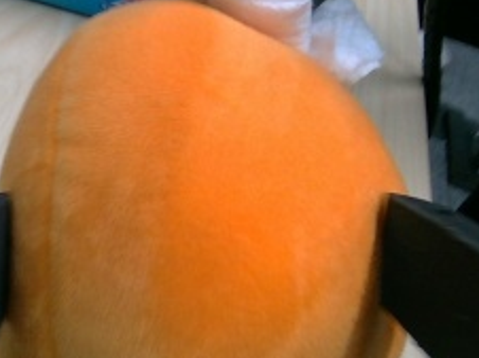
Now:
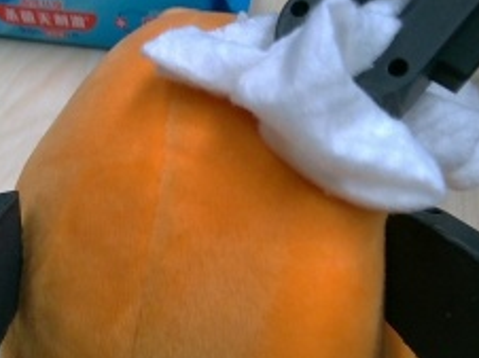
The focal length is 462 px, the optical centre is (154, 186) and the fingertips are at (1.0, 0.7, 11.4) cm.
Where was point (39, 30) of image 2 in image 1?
out of view
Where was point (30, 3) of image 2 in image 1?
out of view
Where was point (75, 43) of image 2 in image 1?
[47, 2]
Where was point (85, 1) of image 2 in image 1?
out of view
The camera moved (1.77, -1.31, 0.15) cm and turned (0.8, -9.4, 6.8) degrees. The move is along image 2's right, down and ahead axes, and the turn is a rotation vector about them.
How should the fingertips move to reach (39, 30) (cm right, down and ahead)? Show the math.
Match in image 1: out of view, so can't triangulate
Estimated depth ≈ 26.8 cm
Right of the camera = (x - centre x) * depth / focal length = (39 - 154) * 26.8 / 462 = -6.7 cm
Down from the camera = (y - centre y) * depth / focal length = (30 - 186) * 26.8 / 462 = -9.0 cm
From the fingertips = (right, down, depth) - fingertips = (-6.7, -9.0, 26.8) - (1.0, 0.7, 11.4) = (-7.7, -9.7, 15.4) cm
Between the fingers? no
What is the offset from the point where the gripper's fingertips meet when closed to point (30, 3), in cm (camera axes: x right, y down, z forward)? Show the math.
Match in image 1: out of view, so can't triangulate
Estimated depth ≈ 25.3 cm
Right of the camera = (x - centre x) * depth / focal length = (30 - 154) * 25.3 / 462 = -6.8 cm
Down from the camera = (y - centre y) * depth / focal length = (3 - 186) * 25.3 / 462 = -10.0 cm
From the fingertips = (right, down, depth) - fingertips = (-6.8, -10.0, 25.3) - (1.0, 0.7, 11.4) = (-7.8, -10.7, 13.9) cm
Between the fingers? no
